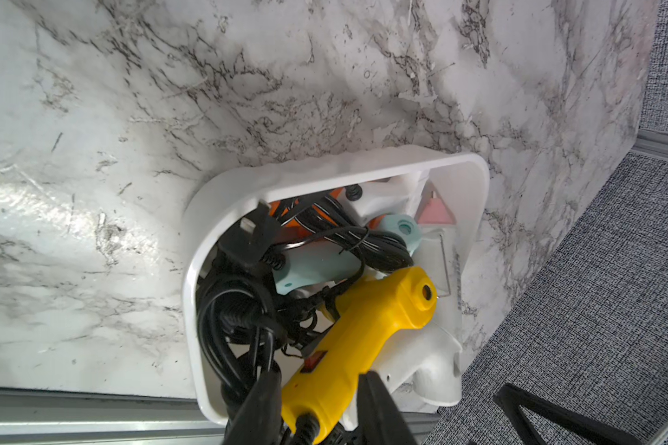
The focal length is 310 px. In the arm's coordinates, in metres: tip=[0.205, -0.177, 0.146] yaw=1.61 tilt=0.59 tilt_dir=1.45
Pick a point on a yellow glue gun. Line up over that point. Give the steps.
Yellow glue gun: at (383, 306)
Where the gripper would land: (195, 199)
Offset right in the picture ≈ 0.070 m
Offset up in the picture ≈ -0.043 m
Picture right, in the arm's axes = (cos(yaw), sin(yaw)) = (cos(1.61), sin(1.61)) = (-0.039, 0.999)
Picture up, in the arm's axes = (-sin(yaw), cos(yaw)) = (-0.999, -0.039)
Move = offset right × picture right + offset up × picture up = 0.070 × (-0.039, 0.999) + (-0.043) × (-0.999, -0.039) = (0.040, 0.072) m
New position = tip + move = (0.205, -0.177) + (0.040, 0.072) = (0.245, -0.105) m
Length of the move = √(0.040² + 0.072²) = 0.082 m
Already lined up (within 0.02 m)? 0.082 ≥ 0.02, so no
